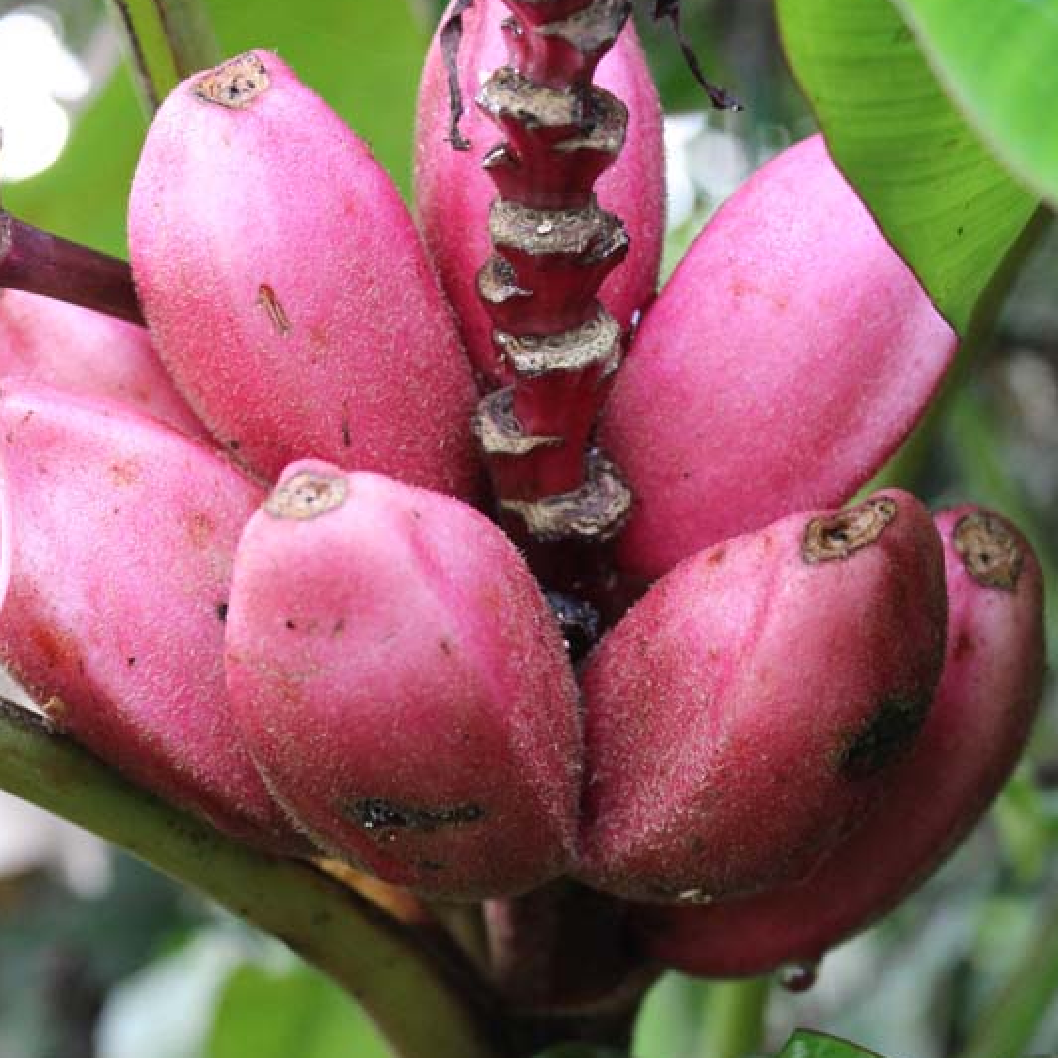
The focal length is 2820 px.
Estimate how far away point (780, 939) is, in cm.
35.9
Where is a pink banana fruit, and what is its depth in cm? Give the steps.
Pixel: (911, 786)
Edge pixels: (752, 973), (1039, 567)
Apparent span = sqrt((1039 - 752)^2 + (973 - 567)^2) = 497 px
Physical span ≈ 6.1 cm
Distance = focal length * physical span / apparent span = 2820 * 6.1 / 497 = 34.6 cm
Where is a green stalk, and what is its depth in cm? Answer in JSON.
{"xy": [148, 830], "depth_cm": 33.9}
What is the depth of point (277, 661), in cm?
30.2
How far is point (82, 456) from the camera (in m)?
0.325
